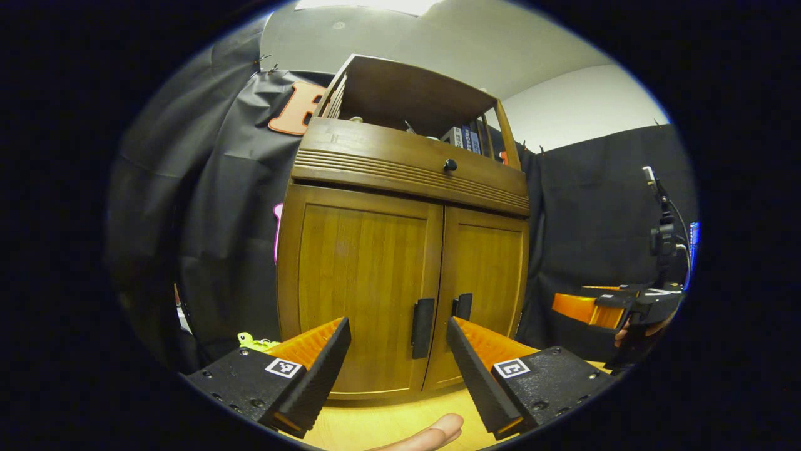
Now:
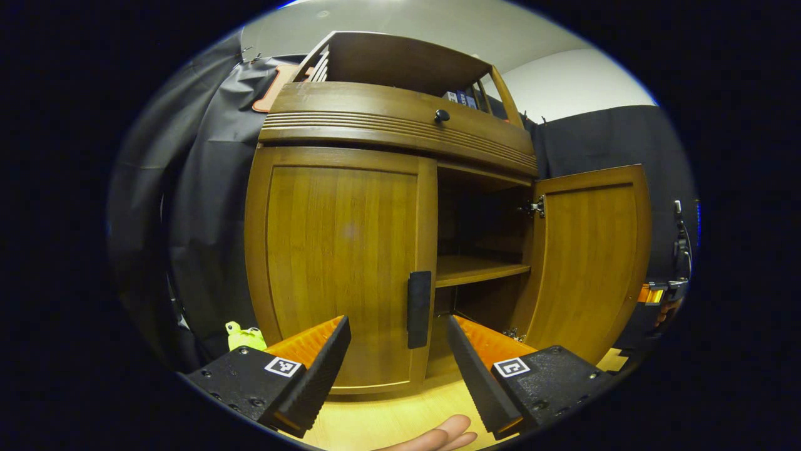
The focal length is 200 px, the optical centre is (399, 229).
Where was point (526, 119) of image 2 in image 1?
[524, 150]
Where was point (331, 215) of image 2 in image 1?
[356, 251]
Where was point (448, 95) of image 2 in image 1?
[454, 131]
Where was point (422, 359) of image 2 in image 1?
[423, 369]
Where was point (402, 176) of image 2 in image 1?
[414, 221]
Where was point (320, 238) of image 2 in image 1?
[345, 269]
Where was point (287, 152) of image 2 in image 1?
[318, 192]
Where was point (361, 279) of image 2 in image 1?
[377, 303]
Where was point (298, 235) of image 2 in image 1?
[327, 266]
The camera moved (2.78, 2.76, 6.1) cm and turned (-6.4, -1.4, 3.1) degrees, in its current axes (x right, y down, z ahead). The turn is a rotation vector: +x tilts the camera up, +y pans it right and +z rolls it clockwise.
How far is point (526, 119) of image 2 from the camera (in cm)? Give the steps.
Match in image 1: (524, 150)
Lens distortion: too large to triangulate
Depth by eye ≈ 87.7 cm
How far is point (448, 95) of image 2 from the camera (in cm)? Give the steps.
Match in image 1: (454, 131)
Lens distortion: too large to triangulate
Depth by eye ≈ 50.9 cm
